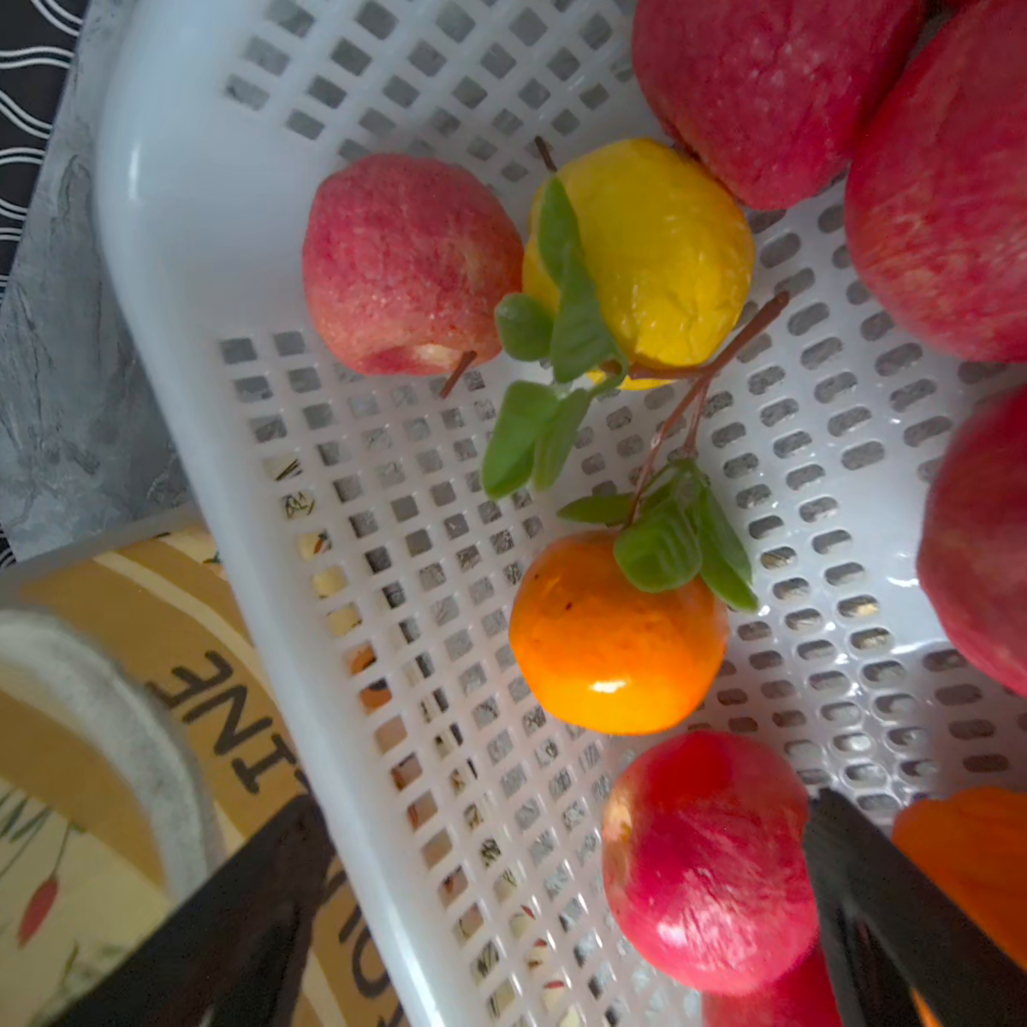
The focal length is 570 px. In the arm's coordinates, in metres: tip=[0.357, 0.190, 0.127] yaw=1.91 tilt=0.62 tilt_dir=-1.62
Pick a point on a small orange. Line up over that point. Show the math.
Small orange: pixel (620, 641)
Going straight down, the gripper lands at: (690, 667)
Offset right in the image: about -0.014 m
Offset up in the image: about 0.007 m
Image right, in the arm's axes = (cos(yaw), sin(yaw)) = (cos(1.91), sin(1.91)) = (-0.333, 0.943)
Image up, in the arm's axes = (-sin(yaw), cos(yaw)) = (-0.943, -0.333)
Move = offset right * image right + offset up * image up = -0.014 * (-0.333, 0.943) + 0.007 * (-0.943, -0.333) = (-0.002, -0.016) m
New position = tip + move = (0.357, 0.190) + (-0.002, -0.016) = (0.355, 0.174) m
Distance to move = sqrt((-0.002)^2 + (-0.016)^2) = 0.016 m
Already lined up (within 0.02 m)? 0.016 < 0.02, so yes
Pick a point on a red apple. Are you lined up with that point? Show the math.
Red apple: pixel (708, 863)
Going straight down, the gripper lands at: (690, 667)
Offset right in the image: about 0.008 m
Offset up in the image: about -0.049 m
Image right, in the arm's axes = (cos(yaw), sin(yaw)) = (cos(1.91), sin(1.91)) = (-0.333, 0.943)
Image up, in the arm's axes = (-sin(yaw), cos(yaw)) = (-0.943, -0.333)
Move = offset right * image right + offset up * image up = 0.008 * (-0.333, 0.943) + (-0.049) * (-0.943, -0.333) = (0.044, 0.024) m
New position = tip + move = (0.357, 0.190) + (0.044, 0.024) = (0.401, 0.214) m
Distance to move = sqrt(0.044^2 + 0.024^2) = 0.050 m
Lined up (within 0.02 m)? 0.050 >= 0.02, so no
